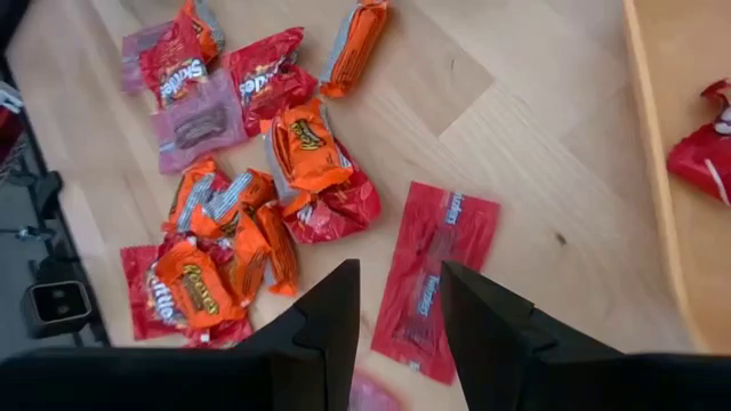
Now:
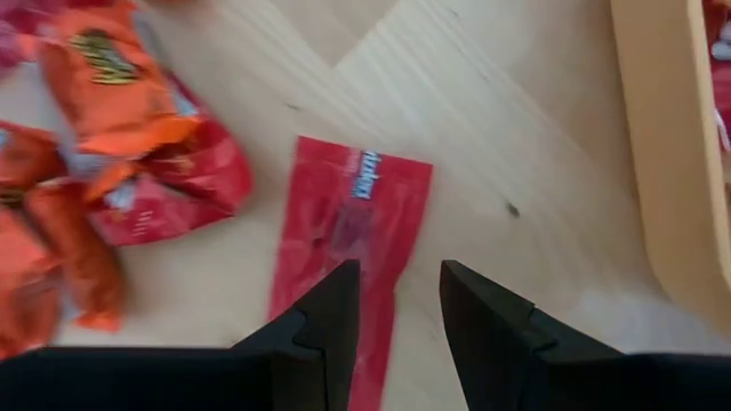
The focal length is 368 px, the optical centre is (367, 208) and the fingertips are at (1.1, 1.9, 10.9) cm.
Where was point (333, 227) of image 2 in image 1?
[430, 242]
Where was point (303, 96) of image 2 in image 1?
[416, 156]
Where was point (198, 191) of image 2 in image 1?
[348, 213]
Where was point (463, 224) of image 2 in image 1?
[521, 246]
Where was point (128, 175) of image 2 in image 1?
[309, 201]
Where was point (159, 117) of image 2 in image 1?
[330, 168]
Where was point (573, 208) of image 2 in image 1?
[610, 240]
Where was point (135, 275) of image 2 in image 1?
[305, 263]
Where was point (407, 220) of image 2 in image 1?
[480, 241]
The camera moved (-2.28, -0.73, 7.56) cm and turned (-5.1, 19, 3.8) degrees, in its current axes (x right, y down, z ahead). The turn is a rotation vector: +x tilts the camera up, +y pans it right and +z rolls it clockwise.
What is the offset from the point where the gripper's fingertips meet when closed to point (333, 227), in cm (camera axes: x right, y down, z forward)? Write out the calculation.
In image 1: (430, 242)
Lens distortion: small
Without the rotation = (430, 242) rotated by (5.1, -19, -3.8) degrees = (308, 209)
Shift in x = 308 - 333 = -25 px
Pixels from centre = 308 - 367 = -59 px
Depth = (focal length * move right - pixels from centre * move ahead) / shift = (368 * (-2.28) - (-59) * 7.56) / (-25) = (-839.04 - (-446.04)) / (-25) = -393 / (-25) = 15.7 cm
Right of the camera = (x - centre x) * depth / focal length = (333 - 367) * 15.7 / 368 = -1.5 cm
Down from the camera = (y - centre y) * depth / focal length = (227 - 208) * 15.7 / 368 = 0.8 cm
From the fingertips = (right, down, depth) - fingertips = (-1.5, 0.8, 15.7) - (1.1, 1.9, 10.9) = (-2.6, -1.1, 4.8) cm
Between the fingers? no
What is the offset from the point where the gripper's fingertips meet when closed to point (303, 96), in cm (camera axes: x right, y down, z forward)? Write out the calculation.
In image 1: (416, 156)
Lens distortion: small
Without the rotation = (416, 156) rotated by (5.1, -19, -3.8) degrees = (288, 122)
Shift in y = 122 - 96 = 26 px
Pixels from centre = 122 - 208 = -86 px
Depth = (focal length * move down - pixels from centre * move ahead) / shift = (368 * (-0.73) - (-86) * 7.56) / 26 = (-268.64 - (-650.16)) / 26 = 381.52 / 26 = 14.7 cm
Right of the camera = (x - centre x) * depth / focal length = (303 - 367) * 14.7 / 368 = -2.6 cm
Down from the camera = (y - centre y) * depth / focal length = (96 - 208) * 14.7 / 368 = -4.5 cm
From the fingertips = (right, down, depth) - fingertips = (-2.6, -4.5, 14.7) - (1.1, 1.9, 10.9) = (-3.7, -6.4, 3.8) cm
Between the fingers? no
